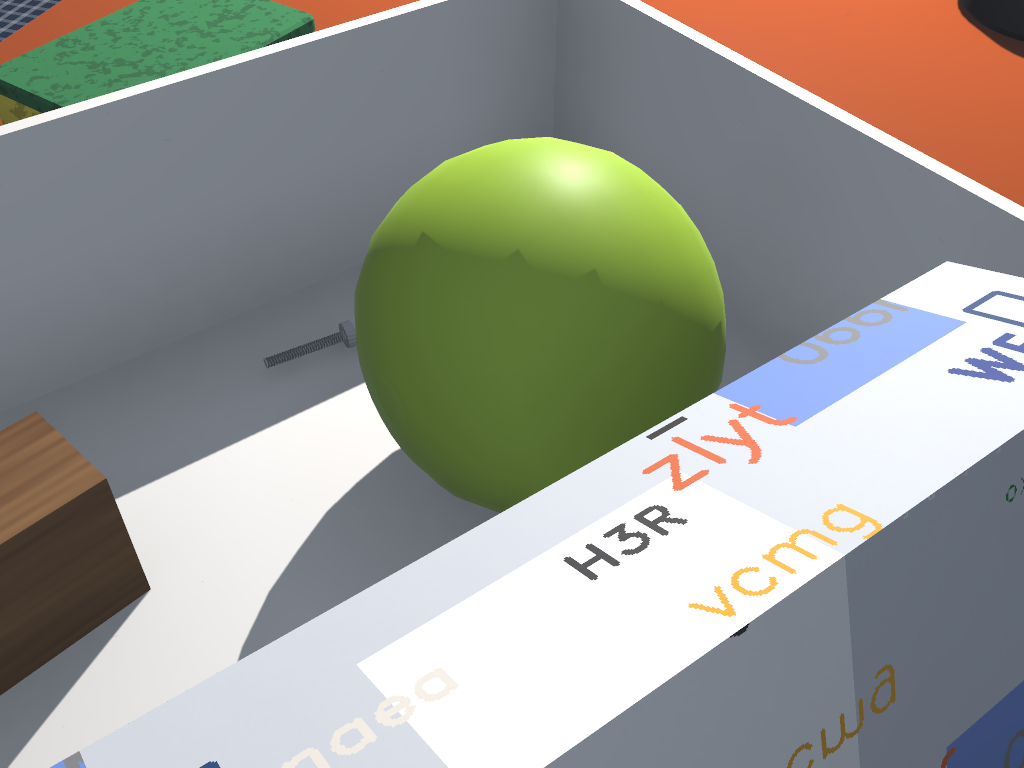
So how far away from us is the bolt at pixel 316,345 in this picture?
282 mm.
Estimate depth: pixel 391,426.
224 mm.
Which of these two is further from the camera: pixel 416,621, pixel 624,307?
Pixel 624,307.
